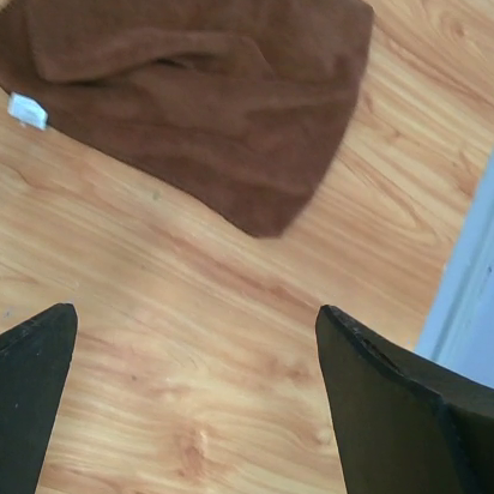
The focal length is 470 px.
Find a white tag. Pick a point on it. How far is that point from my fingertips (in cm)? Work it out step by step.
Where the fingertips would meet: pixel (194, 316), depth ≈ 14.9 cm
White tag: pixel (22, 107), depth ≈ 31.4 cm
Forward = object depth − fingertip depth = 31.4 − 14.9 = 16.5 cm
Right of the fingertips ≈ -12.4 cm
Down from the fingertips ≈ -11.9 cm
Straight-line distance = √(forward² + right² + down²) = √(16.5² + (-12.4)² + (-11.9)²) = 23.8 cm
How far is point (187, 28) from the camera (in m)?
0.33
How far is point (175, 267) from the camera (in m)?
0.36
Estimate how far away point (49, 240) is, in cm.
32.8
